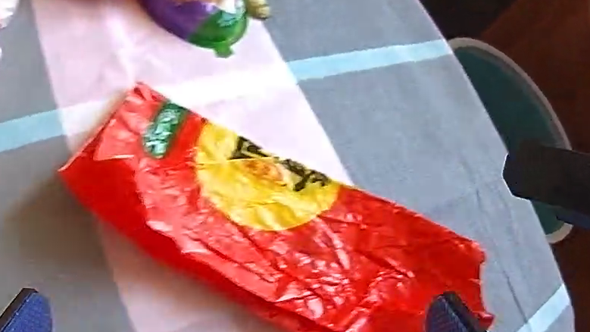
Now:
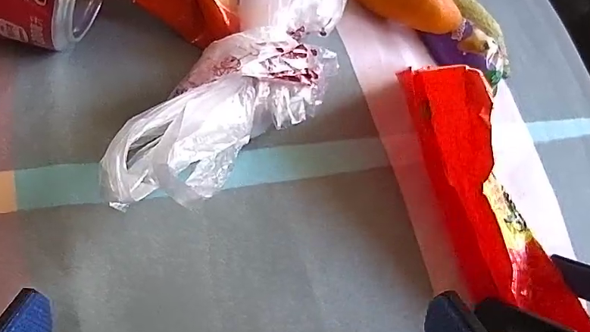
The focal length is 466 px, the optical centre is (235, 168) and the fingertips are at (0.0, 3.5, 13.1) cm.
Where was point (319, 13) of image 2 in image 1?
out of view
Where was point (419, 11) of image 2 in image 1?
out of view
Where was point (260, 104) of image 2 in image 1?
out of view
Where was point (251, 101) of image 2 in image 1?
out of view
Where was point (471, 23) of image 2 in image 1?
out of view
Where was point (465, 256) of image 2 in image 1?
[116, 218]
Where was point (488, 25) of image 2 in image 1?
out of view
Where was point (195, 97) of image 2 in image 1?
out of view
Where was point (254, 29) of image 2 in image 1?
out of view
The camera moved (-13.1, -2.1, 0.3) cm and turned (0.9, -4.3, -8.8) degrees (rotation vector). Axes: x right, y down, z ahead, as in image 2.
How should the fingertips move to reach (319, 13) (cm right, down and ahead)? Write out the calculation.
In image 1: out of view, so can't triangulate
Depth ≈ 19.5 cm
Right of the camera ≈ 3.7 cm
Down from the camera ≈ -6.8 cm
Offset = (right, down, depth) − fingertips = (3.7, -6.8, 19.5) − (0.0, 3.5, 13.1) = (3.7, -10.3, 6.4) cm
Is that point where the fingertips would close? no
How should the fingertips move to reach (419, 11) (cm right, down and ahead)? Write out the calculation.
In image 1: out of view, so can't triangulate
Depth ≈ 22.8 cm
Right of the camera ≈ 9.9 cm
Down from the camera ≈ -8.5 cm
Offset = (right, down, depth) − fingertips = (9.9, -8.5, 22.8) − (0.0, 3.5, 13.1) = (9.9, -12.0, 9.7) cm
Is that point where the fingertips would close? no
